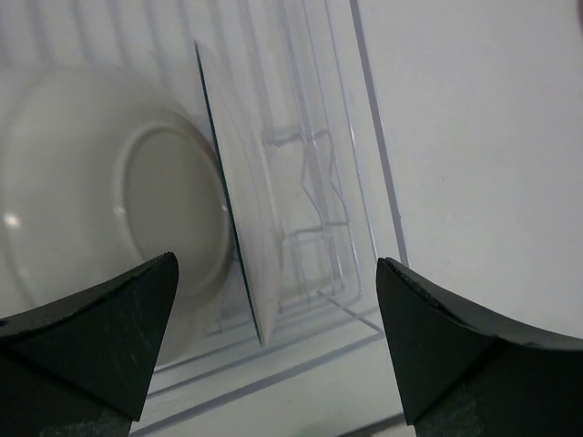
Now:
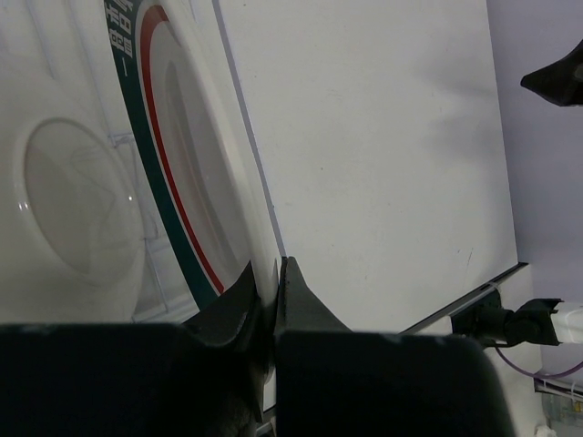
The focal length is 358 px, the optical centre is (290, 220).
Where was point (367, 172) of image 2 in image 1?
[494, 185]
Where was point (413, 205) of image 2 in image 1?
[547, 224]
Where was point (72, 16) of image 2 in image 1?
[219, 32]
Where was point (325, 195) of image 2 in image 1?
[445, 207]
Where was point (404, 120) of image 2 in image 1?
[542, 128]
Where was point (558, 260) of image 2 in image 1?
out of view
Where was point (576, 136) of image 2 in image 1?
out of view
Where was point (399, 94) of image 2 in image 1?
[538, 98]
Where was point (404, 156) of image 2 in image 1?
[540, 168]
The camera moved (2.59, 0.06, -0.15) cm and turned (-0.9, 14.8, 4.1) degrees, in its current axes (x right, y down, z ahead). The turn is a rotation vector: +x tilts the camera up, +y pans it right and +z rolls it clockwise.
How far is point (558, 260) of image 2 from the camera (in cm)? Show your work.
Match in image 1: out of view, so can't triangulate
Estimated depth ≈ 84.0 cm
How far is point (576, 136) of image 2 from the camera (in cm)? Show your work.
Match in image 1: out of view, so can't triangulate
Estimated depth ≈ 77.1 cm
